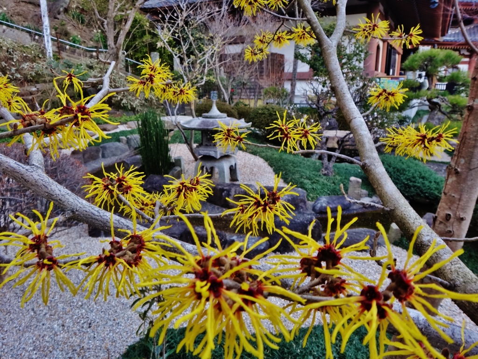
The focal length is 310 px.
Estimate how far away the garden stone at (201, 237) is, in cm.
243.2
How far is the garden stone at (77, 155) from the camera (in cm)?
423.4
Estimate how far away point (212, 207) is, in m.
3.318
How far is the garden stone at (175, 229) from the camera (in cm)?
252.9
